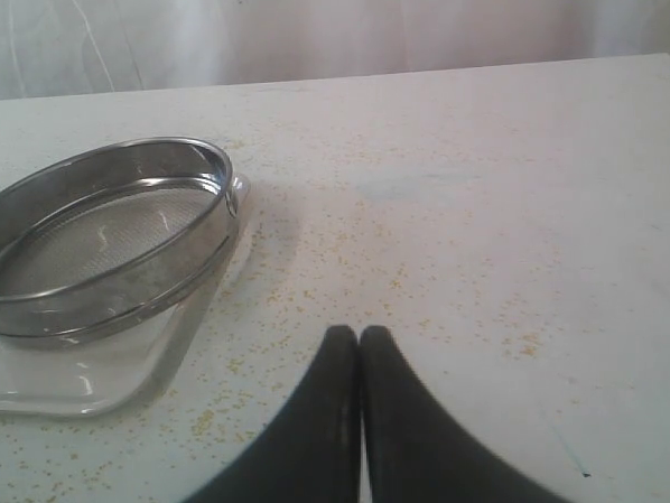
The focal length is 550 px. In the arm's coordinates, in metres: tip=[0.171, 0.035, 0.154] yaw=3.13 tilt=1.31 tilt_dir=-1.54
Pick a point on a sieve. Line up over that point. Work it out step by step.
Sieve: pixel (102, 235)
Spot straight below the gripper: below the image
Offset right in the image ~ -0.223 m
Offset up in the image ~ 0.295 m
Image right, in the arm's axes = (cos(yaw), sin(yaw)) = (cos(3.13), sin(3.13)) = (-1.000, 0.012)
Image up, in the arm's axes = (-sin(yaw), cos(yaw)) = (-0.012, -1.000)
Move = offset right * image right + offset up * image up = -0.223 * (-1.000, 0.012) + 0.295 * (-0.012, -1.000) = (0.219, -0.298) m
Target = tip + move = (0.171, 0.035) + (0.219, -0.298) = (0.390, -0.263) m
Length of the move = sqrt(0.219**2 + (-0.298)**2) = 0.370 m
Lined up to begin with (within 0.02 m)? 0.370 >= 0.02, so no
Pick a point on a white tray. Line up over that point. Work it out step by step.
White tray: pixel (91, 382)
Spot straight below the gripper: below the image
Offset right in the image ~ -0.172 m
Offset up in the image ~ 0.139 m
Image right, in the arm's axes = (cos(yaw), sin(yaw)) = (cos(3.13), sin(3.13)) = (-1.000, 0.012)
Image up, in the arm's axes = (-sin(yaw), cos(yaw)) = (-0.012, -1.000)
Move = offset right * image right + offset up * image up = -0.172 * (-1.000, 0.012) + 0.139 * (-0.012, -1.000) = (0.170, -0.141) m
Target = tip + move = (0.171, 0.035) + (0.170, -0.141) = (0.341, -0.106) m
Length of the move = sqrt(0.170**2 + (-0.141)**2) = 0.221 m
Lined up to begin with (within 0.02 m)? 0.221 >= 0.02, so no
